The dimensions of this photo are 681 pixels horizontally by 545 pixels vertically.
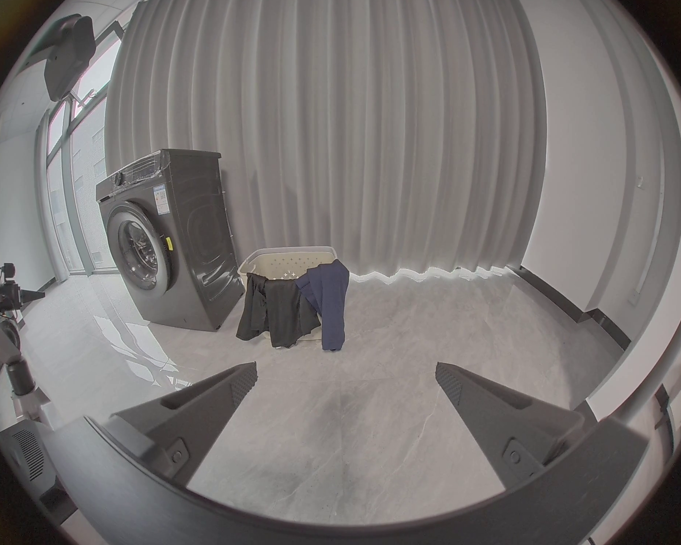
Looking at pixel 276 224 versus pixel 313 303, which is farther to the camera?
pixel 276 224

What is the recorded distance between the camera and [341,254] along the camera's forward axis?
1249 millimetres

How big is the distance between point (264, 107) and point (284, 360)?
4.318 ft

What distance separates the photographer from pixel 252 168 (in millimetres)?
1011

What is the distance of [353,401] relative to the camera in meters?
0.58

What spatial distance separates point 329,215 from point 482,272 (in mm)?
1334

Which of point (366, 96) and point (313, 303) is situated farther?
point (366, 96)

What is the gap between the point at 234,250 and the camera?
41.56 inches

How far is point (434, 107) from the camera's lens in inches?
32.48

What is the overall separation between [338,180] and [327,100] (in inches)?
17.90

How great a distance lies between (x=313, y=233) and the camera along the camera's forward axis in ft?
3.92

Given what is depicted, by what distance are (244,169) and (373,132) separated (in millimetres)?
804

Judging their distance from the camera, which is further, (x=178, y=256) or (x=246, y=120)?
(x=246, y=120)

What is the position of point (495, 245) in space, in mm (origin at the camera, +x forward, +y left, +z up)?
(1249, -1226, 211)

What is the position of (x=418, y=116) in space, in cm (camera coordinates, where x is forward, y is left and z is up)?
(87.3, -46.1, 92.1)

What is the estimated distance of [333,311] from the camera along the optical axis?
26.65 inches

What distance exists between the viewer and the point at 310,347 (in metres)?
0.81

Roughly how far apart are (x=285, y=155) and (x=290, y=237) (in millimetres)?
522

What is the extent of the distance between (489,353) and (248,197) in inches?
62.93

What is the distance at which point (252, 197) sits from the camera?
3.638 ft

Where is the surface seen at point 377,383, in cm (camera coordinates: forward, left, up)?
(64.7, -13.6, -41.3)
